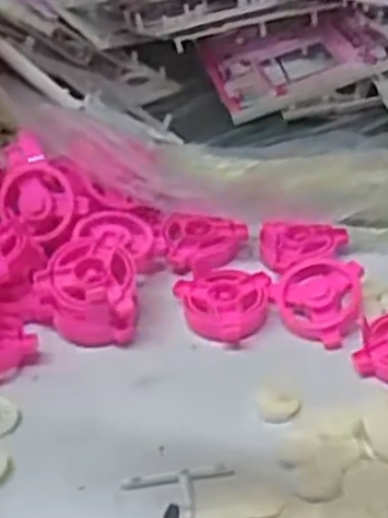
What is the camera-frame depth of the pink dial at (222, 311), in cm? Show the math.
Edge pixels: (174, 295), (270, 295)
Actual size across the line of sight ≈ 5.5 cm
Size in the image = 270 - 174 = 96 px
Focal length ≈ 810 px
Depth = focal length · actual size / size in the image = 810 · 5.5 / 96 = 46.4 cm
